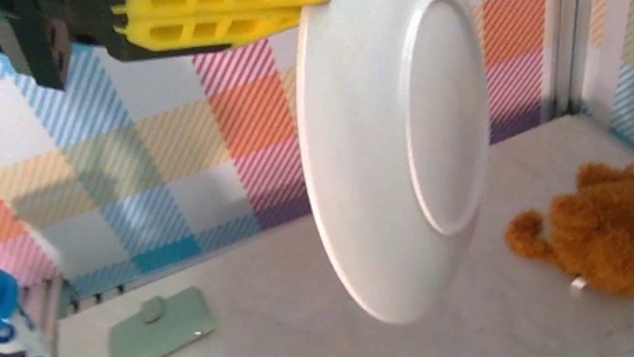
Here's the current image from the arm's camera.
1. length the small green lid near (164,328) please
Answer in a sentence.
The length of the small green lid near (164,328) is about 11.5 cm.
2. Find the depth of the teddy bear near (626,221). Answer in a sentence.
The teddy bear near (626,221) lies at roughly 45.9 cm from the camera.
3. Now find how far the small green lid near (164,328) is from the teddy bear near (626,221). Answer in a sentence.
Measured in 3D, the distance from the teddy bear near (626,221) to the small green lid near (164,328) is 46.0 cm.
